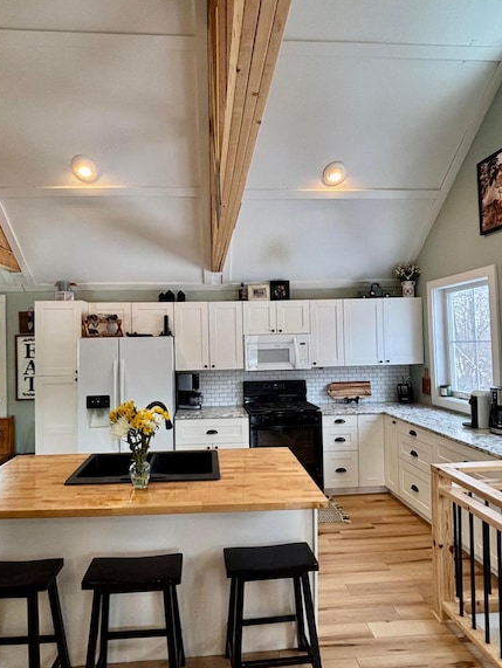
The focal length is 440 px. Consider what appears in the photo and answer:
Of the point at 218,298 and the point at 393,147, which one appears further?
the point at 218,298

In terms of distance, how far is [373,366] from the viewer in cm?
515

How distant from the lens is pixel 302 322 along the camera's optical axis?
477 cm

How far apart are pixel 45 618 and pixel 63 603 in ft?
0.39

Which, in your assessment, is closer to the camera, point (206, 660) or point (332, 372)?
point (206, 660)

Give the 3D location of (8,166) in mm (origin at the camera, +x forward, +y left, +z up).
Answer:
(3705, 2095, 1446)

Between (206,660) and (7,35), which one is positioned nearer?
(206,660)

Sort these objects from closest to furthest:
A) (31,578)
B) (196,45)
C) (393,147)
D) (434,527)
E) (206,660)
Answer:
(31,578), (206,660), (434,527), (196,45), (393,147)

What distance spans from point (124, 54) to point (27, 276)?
262 cm

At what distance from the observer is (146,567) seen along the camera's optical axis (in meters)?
1.90

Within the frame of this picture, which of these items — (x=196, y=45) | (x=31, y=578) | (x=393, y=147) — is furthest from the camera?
(x=393, y=147)

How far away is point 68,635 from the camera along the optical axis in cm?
212

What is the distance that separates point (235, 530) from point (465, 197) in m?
3.44

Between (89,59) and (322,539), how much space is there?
397 centimetres

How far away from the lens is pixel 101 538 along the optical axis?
2.12 m

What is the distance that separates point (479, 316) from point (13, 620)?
4.00 meters

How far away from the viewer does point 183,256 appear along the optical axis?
4.67 meters

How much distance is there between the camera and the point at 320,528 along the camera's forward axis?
367 centimetres

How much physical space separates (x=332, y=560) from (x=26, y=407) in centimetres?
373

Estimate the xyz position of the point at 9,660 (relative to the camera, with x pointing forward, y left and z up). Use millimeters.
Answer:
(2063, 1160, -1568)

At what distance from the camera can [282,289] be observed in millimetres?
4911

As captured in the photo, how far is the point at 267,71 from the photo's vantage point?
1495 millimetres

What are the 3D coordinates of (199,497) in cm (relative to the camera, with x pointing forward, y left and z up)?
(205, 24, -77)
